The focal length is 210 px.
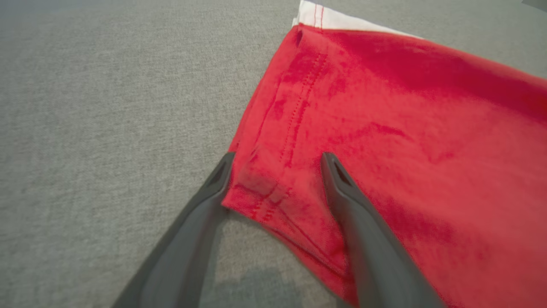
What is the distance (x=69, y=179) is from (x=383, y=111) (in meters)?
0.16

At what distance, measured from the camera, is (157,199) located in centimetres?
9.0

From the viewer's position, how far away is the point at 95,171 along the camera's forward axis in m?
0.09

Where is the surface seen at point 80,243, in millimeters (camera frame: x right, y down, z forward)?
(-76, 38, 78)

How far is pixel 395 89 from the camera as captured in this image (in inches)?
5.03

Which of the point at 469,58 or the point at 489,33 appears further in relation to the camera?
the point at 489,33

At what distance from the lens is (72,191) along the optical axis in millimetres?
88

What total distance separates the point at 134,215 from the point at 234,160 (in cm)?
4.7

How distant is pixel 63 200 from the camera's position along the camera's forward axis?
0.09 metres

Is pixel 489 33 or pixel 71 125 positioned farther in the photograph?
pixel 489 33

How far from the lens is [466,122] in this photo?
116mm

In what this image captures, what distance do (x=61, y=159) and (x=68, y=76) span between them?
65mm

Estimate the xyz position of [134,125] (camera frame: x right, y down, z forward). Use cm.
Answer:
(-7.3, -1.1, 10.8)

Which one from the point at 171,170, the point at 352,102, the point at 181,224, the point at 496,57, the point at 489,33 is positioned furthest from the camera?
the point at 489,33

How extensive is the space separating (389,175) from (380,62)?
74 millimetres

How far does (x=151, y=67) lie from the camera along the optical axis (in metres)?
0.13

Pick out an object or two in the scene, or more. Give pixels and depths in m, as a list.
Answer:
- red cloth (406, 128): 0.114 m

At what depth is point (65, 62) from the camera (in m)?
0.13
